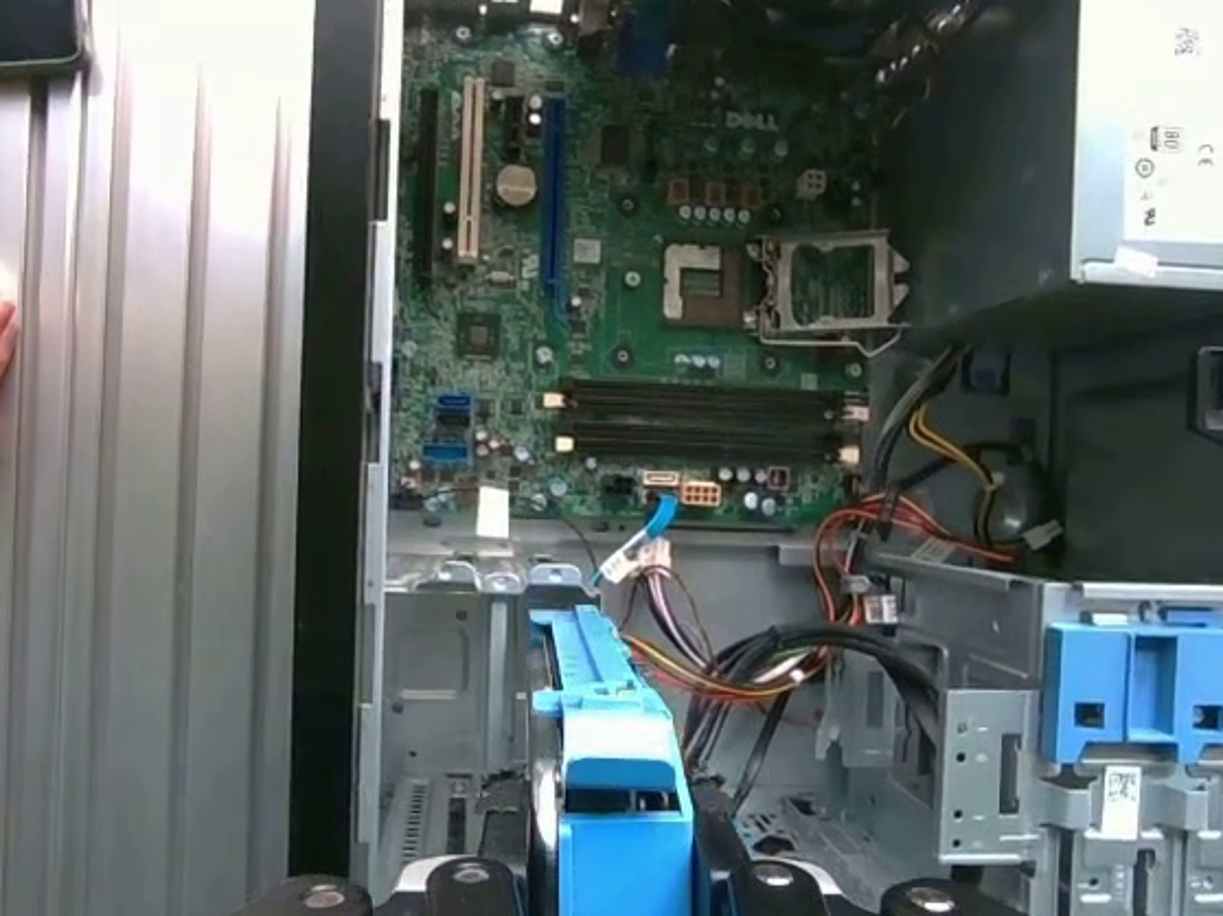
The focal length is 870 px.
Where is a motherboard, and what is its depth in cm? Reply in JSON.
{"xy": [647, 272], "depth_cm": 44.0}
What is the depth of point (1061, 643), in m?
0.296
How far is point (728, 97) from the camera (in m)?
0.440
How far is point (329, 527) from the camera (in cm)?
27.2
